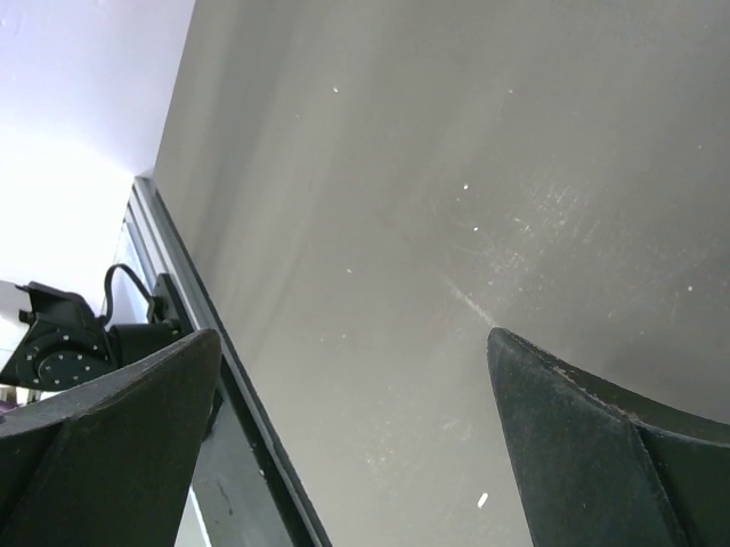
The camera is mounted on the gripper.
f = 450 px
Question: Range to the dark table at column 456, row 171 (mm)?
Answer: 216 mm

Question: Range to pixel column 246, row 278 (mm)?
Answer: 373 mm

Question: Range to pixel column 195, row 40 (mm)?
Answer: 480 mm

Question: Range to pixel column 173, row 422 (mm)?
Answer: 112 mm

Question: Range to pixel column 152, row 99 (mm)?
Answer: 592 mm

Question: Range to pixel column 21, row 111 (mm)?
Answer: 528 mm

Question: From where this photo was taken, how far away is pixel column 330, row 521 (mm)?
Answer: 280 mm

